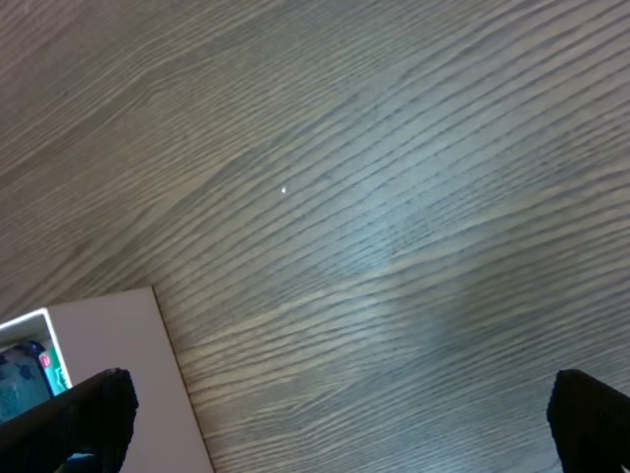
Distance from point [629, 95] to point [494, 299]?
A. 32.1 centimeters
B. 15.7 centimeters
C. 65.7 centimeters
B.

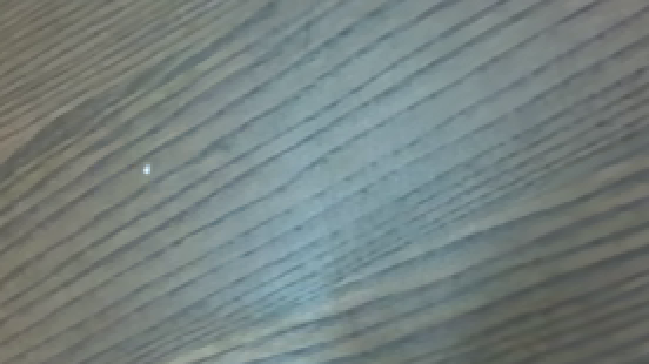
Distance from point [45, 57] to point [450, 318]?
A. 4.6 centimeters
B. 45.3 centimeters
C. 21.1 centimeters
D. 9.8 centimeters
C.

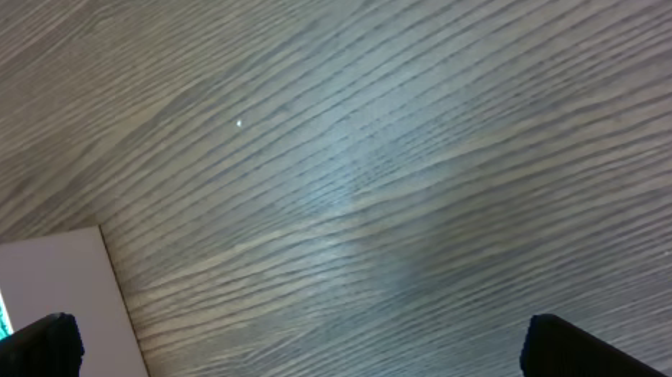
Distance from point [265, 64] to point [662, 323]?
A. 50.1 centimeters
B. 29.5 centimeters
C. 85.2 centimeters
B.

